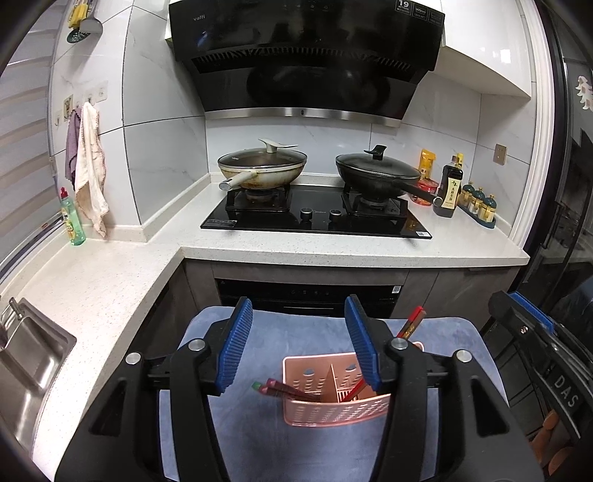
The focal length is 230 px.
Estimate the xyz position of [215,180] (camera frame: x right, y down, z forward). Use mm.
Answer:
(-417, -304, 1082)

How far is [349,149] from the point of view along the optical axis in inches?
39.35

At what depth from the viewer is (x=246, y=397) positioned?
0.310m

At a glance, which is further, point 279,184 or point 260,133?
point 260,133

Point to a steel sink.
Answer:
[26, 356]

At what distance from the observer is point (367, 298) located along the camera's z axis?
692 mm

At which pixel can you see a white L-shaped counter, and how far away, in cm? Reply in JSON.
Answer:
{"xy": [333, 248], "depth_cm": 60.7}

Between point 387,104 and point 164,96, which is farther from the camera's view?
point 387,104

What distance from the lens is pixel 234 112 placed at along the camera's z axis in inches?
33.92

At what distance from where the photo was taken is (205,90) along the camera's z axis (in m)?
0.741

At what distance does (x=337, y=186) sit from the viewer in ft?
3.456

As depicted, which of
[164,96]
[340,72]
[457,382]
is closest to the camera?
[457,382]

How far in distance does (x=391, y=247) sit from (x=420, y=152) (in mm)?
690

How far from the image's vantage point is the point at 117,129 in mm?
420

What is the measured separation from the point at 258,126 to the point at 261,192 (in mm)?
375

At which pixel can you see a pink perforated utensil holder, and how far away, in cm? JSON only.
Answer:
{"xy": [333, 411], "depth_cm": 21.9}

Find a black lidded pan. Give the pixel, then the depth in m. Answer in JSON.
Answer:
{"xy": [378, 174], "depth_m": 0.655}

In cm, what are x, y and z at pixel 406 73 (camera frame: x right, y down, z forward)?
(41.0, -62.3, 60.8)

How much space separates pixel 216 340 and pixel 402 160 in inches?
46.03

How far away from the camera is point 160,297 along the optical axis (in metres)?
0.489

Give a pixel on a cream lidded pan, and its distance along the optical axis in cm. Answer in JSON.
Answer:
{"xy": [259, 167], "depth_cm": 66.5}

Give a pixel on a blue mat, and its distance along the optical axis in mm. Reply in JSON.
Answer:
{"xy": [296, 330], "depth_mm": 444}

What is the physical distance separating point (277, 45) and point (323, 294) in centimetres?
80.5
